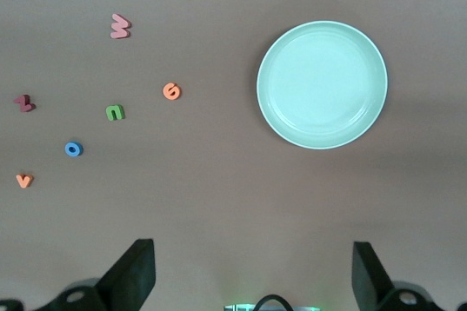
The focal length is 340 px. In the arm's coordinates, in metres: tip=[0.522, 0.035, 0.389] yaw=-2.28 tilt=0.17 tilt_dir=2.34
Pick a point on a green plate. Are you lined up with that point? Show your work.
Green plate: at (322, 84)
Where the gripper would land: (272, 96)
Gap right in the picture ≈ 0.079 m
Gap up in the picture ≈ 0.017 m
Picture right, in the arm's axes = (cos(yaw), sin(yaw)) = (cos(-2.28), sin(-2.28)) = (-0.651, -0.759)
Picture up, in the arm's axes = (-sin(yaw), cos(yaw)) = (0.759, -0.651)
Move = gap right × picture right + gap up × picture up = 0.079 × (-0.651, -0.759) + 0.017 × (0.759, -0.651) = (-0.039, -0.071) m
New position = tip + move = (0.522, 0.035) + (-0.039, -0.071) = (0.483, -0.036) m
Distance to move = √((-0.039)² + (-0.071)²) = 0.081 m
Lined up (within 0.02 m)? 0.081 ≥ 0.02, so no
